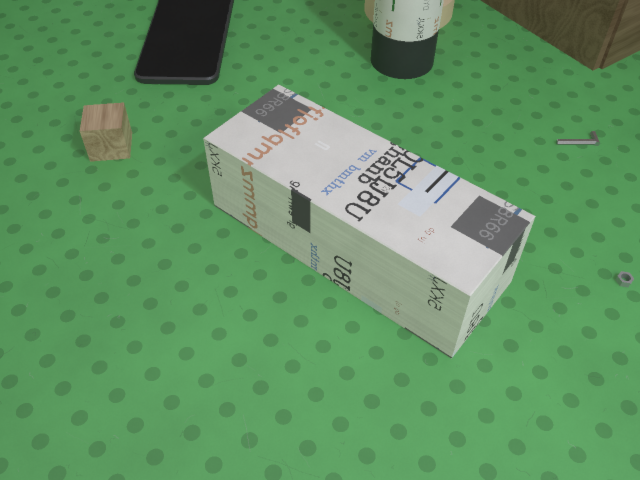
Determine the additional camera distance of point [425, 27] over the box @ [368, 215]. Answer in a sentence.
=> Point [425, 27] is farther from the camera than the box @ [368, 215] by 16.8 cm.
If I drew a straight line from the block @ [106, 131] to the hex key @ [580, 141], how long would it be? Answer in a sentence.
=> The estimated distance from the hex key @ [580, 141] to the block @ [106, 131] is 38.5 cm.
For this image, determine the depth of point [282, 122]. Answer in a sentence.
=> From the viewpoint of this photo, point [282, 122] is 46.8 cm away.
Estimate the distance between the camera and the hex key @ [580, 141]. Answer in a sentence.
=> The z-distance from the camera to the hex key @ [580, 141] is 55.5 cm.
From the viewpoint of this shot, is the block @ [106, 131] under 67 cm away?
=> Yes
Depth estimate for point [367, 233], please. Answer in a sentence.
=> In camera coordinates, point [367, 233] has a depth of 40.1 cm.
